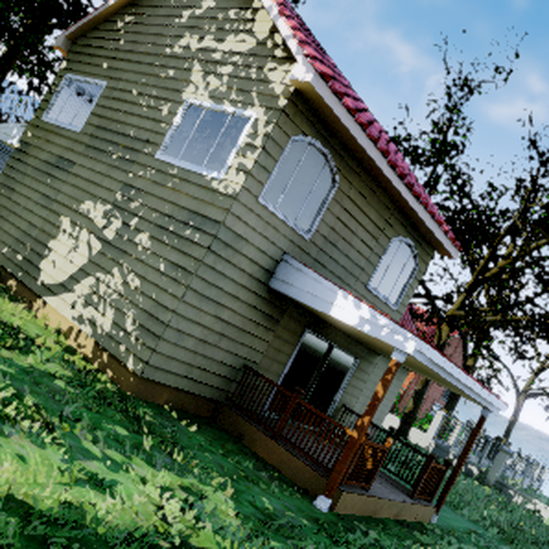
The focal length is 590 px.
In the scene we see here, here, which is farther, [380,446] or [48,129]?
[48,129]

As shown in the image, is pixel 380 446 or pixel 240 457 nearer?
pixel 240 457

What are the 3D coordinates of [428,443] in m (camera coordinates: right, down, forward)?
(7.41, 8.38, 31.82)

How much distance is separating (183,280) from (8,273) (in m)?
5.46

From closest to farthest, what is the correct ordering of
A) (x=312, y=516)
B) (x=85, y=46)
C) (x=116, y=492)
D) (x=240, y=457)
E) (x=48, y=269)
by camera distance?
(x=116, y=492) < (x=312, y=516) < (x=240, y=457) < (x=48, y=269) < (x=85, y=46)

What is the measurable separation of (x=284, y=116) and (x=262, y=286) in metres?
3.29

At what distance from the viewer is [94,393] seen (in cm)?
891

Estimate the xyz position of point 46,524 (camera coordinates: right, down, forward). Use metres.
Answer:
(-1.83, 2.00, 4.58)

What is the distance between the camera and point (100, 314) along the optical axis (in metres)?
11.0

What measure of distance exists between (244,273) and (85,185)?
14.4 feet

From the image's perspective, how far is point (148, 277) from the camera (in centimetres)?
1067

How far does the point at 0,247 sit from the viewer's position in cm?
1357

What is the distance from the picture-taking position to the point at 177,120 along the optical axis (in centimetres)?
1175

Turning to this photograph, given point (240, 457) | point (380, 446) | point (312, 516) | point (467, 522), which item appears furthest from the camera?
point (467, 522)

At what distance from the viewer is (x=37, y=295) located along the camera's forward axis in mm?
12216

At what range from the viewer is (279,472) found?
10.8 metres

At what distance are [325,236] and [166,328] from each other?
14.1ft

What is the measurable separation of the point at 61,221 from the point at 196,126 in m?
3.86

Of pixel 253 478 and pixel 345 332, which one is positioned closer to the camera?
pixel 253 478

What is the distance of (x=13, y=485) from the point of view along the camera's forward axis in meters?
4.83

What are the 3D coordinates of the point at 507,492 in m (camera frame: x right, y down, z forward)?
(9.28, 8.90, 26.74)

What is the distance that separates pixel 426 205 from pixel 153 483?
1033 cm

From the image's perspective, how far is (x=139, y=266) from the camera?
1090cm
